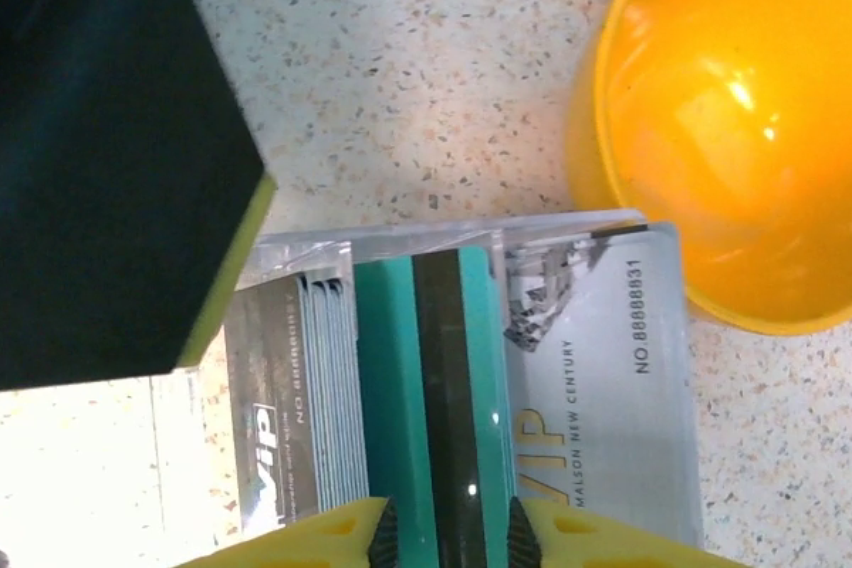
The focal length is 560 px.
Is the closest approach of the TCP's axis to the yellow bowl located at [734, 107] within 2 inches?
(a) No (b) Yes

a

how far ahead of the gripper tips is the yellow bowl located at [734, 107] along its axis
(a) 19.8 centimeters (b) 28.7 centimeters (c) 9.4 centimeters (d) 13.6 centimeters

d

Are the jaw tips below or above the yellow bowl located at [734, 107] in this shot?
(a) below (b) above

a

